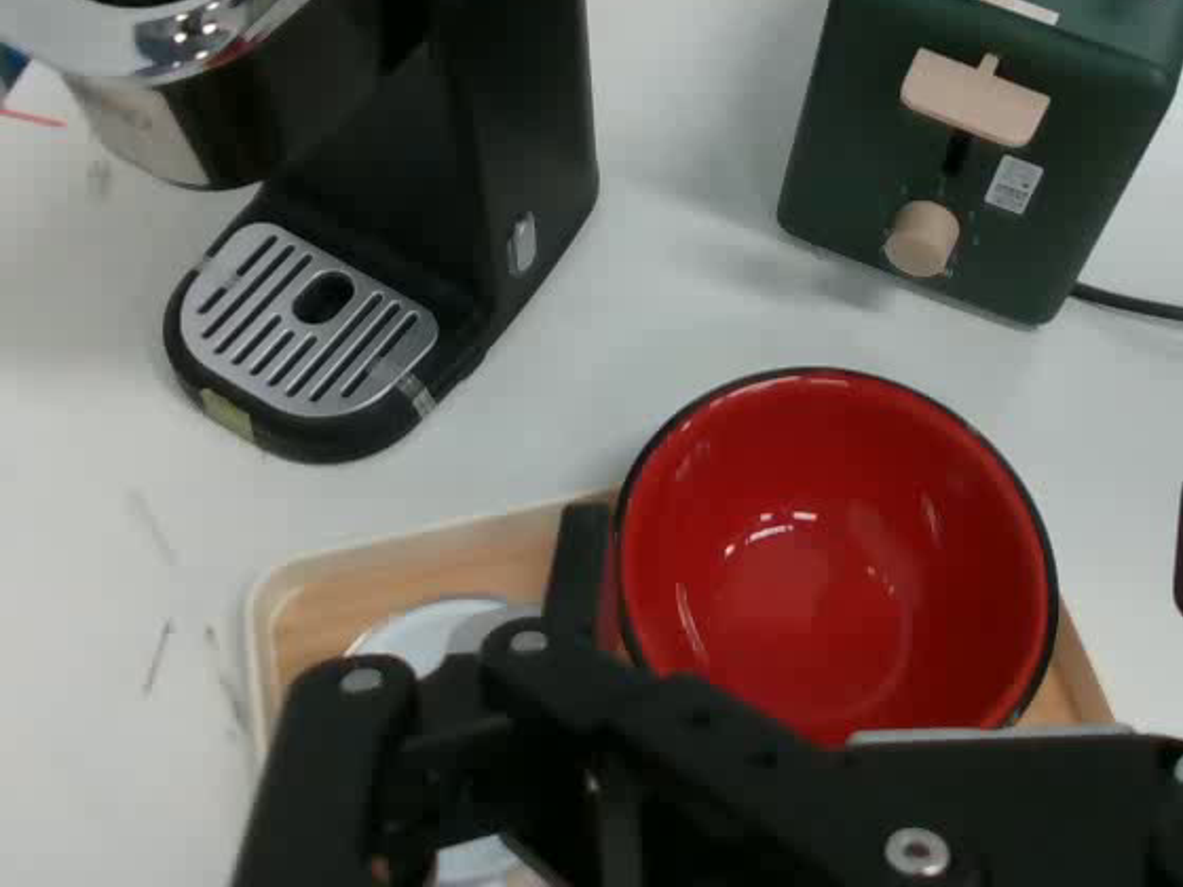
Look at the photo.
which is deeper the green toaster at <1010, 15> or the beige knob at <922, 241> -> the beige knob
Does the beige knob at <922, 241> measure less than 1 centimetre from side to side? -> no
